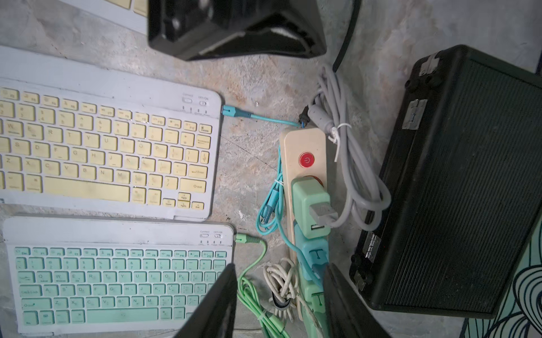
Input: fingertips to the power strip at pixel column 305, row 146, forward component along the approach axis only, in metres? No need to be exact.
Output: around 0.13 m
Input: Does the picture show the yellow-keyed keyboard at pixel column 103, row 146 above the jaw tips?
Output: yes
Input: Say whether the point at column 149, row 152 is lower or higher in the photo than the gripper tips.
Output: higher
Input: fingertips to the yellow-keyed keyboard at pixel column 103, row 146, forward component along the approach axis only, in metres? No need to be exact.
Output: around 0.13 m
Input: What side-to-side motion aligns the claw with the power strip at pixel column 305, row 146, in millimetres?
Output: right 31 mm
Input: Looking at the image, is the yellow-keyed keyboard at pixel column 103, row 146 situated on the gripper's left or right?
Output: left
